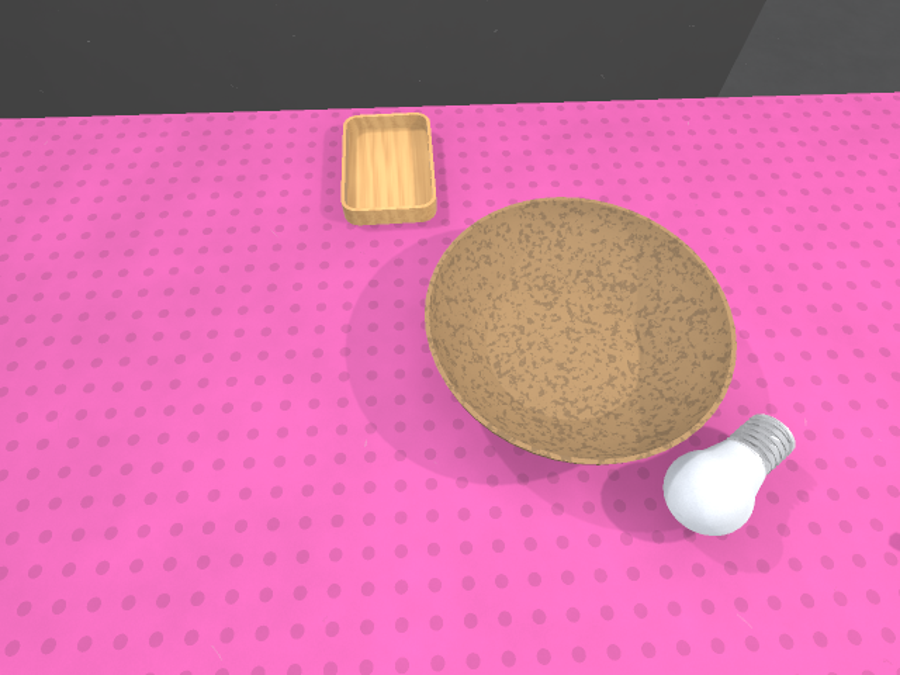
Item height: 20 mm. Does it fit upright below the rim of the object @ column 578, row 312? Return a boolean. True
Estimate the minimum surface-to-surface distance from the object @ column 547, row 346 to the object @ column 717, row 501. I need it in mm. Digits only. 10
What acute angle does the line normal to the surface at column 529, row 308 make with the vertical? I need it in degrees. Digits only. 0
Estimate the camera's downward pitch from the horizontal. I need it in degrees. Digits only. 61
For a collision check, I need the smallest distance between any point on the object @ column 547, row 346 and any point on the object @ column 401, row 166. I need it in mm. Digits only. 56
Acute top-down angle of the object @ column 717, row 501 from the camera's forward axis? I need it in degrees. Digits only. 53
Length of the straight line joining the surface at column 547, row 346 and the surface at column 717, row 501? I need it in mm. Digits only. 127
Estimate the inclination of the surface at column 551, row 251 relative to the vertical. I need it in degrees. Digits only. 48
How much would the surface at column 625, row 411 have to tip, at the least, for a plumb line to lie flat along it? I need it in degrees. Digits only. 55
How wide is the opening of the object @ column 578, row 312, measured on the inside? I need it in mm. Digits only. 167
